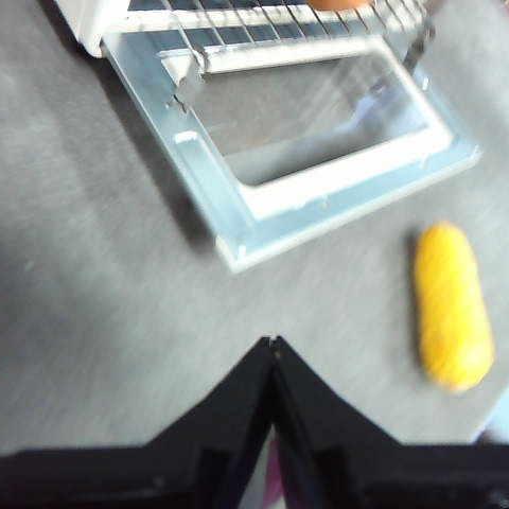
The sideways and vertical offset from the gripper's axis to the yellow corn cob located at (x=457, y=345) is 13 centimetres right and 11 centimetres down.
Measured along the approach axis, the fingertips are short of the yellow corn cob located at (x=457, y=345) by 19 centimetres.
